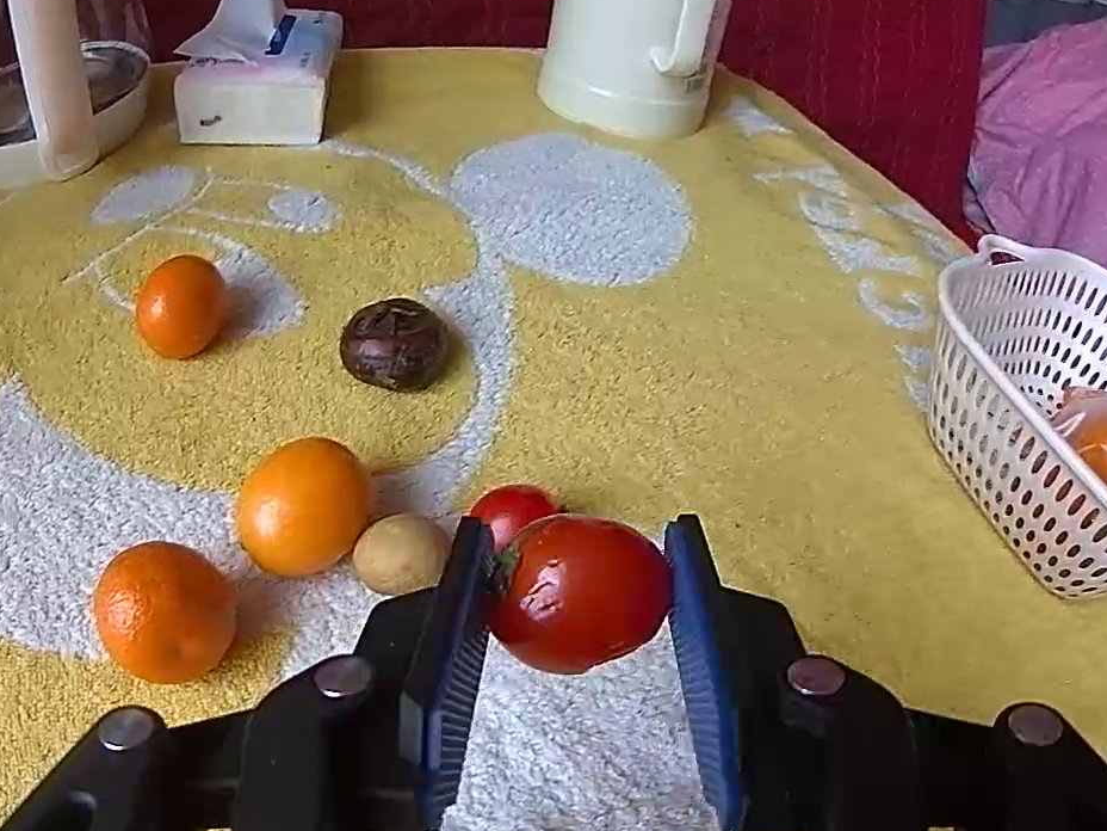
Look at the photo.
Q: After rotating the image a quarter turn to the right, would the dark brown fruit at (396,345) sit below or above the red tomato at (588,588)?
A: Above
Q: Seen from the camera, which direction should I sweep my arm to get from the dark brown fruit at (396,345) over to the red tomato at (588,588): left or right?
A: Right
